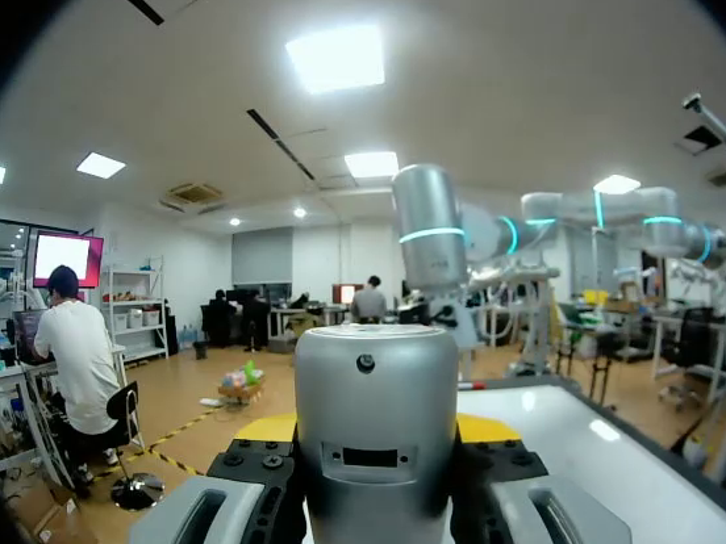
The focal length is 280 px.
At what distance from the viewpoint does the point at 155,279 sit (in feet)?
12.920

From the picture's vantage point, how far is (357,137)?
2664 millimetres

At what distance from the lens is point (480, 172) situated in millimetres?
3314

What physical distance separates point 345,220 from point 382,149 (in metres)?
2.484

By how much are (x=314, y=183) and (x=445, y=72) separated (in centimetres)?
254.9

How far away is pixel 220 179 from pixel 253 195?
0.770 m

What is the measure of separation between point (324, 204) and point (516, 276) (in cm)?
338.0

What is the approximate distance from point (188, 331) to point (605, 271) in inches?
305.30

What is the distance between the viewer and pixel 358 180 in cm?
380.4

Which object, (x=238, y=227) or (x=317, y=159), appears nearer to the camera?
(x=317, y=159)

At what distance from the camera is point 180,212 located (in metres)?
4.148

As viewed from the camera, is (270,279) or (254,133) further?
(270,279)

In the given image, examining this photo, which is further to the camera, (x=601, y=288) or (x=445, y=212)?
(x=601, y=288)

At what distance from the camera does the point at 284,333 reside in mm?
4889

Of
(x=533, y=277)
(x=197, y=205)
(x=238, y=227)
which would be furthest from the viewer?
(x=238, y=227)

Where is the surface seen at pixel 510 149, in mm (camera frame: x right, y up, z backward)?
(1617, 1426, -2596)

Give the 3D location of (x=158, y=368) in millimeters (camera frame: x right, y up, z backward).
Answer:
(-3033, -1311, -3088)

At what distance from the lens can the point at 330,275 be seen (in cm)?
525.9

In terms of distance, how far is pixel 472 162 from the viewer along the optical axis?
306.3cm

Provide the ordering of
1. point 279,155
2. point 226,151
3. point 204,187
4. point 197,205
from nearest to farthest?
1. point 226,151
2. point 279,155
3. point 204,187
4. point 197,205

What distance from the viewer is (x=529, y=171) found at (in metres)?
3.020

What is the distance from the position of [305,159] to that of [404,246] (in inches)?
121.04

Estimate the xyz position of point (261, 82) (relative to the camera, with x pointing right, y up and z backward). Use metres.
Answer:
(-0.797, 1.464, -1.664)
